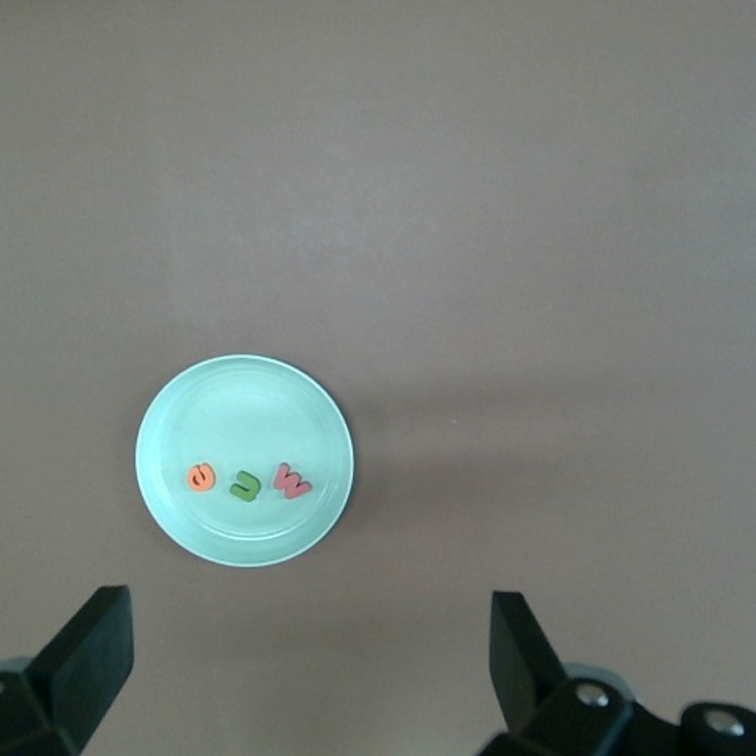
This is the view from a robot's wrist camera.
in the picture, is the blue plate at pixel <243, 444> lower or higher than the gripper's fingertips higher
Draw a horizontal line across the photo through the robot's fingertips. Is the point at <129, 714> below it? yes
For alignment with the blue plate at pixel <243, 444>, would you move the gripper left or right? left
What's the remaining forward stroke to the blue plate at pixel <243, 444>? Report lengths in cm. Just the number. 40.7
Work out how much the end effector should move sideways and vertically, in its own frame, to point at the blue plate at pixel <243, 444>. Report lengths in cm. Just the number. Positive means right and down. -9.2, 4.8
